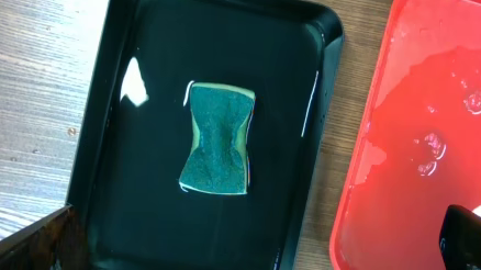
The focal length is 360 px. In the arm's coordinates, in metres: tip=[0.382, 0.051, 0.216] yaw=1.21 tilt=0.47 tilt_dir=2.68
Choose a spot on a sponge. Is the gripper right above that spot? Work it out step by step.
Sponge: at (217, 139)
Going straight down, the gripper lands at: (249, 139)
Error right in the image ≈ -0.027 m
Error up in the image ≈ 0.003 m
Image right, in the arm's axes = (cos(yaw), sin(yaw)) = (cos(1.21), sin(1.21)) = (0.353, 0.936)
Image up, in the arm's axes = (-sin(yaw), cos(yaw)) = (-0.936, 0.353)
Move = error right × image right + error up × image up = -0.027 × (0.353, 0.936) + 0.003 × (-0.936, 0.353) = (-0.012, -0.024) m
New position = tip + move = (0.382, 0.051) + (-0.012, -0.024) = (0.370, 0.027) m
Length of the move = √((-0.012)² + (-0.024)²) = 0.027 m
Lined up (within 0.02 m)? 0.027 ≥ 0.02, so no
